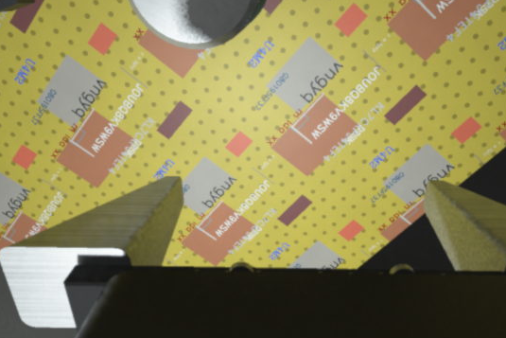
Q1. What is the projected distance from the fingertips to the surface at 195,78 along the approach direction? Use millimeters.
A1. around 199 mm

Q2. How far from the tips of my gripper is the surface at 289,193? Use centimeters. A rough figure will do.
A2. around 23 cm

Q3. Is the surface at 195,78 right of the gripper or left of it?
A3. left

